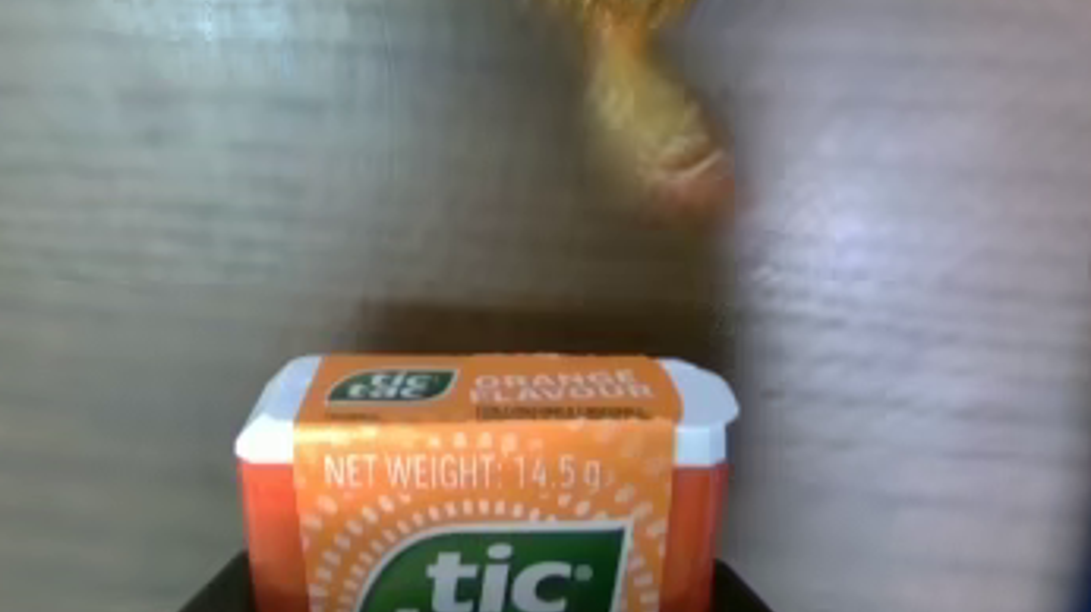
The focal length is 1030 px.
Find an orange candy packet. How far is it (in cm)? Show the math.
Pixel: (477, 490)
Edge pixels: (256, 583), (707, 583)
Size in the image = 707 - 256 = 451 px
Physical size ≈ 3.4 cm
Distance from the camera = focal length × physical size / size in the image = 1030 × 3.4 / 451 = 7.8 cm
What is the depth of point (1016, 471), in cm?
11.5
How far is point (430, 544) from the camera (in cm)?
7.5
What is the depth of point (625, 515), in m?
0.07
